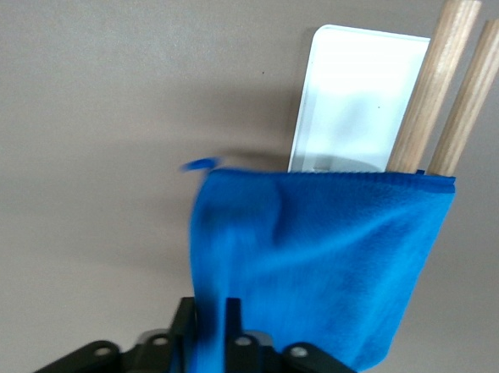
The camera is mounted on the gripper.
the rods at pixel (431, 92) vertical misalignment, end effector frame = Up by 12 cm.
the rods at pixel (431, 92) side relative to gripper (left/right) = Right.
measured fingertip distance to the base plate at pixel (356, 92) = 24 cm.
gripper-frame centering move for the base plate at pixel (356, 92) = Right by 12 cm, up by 15 cm.
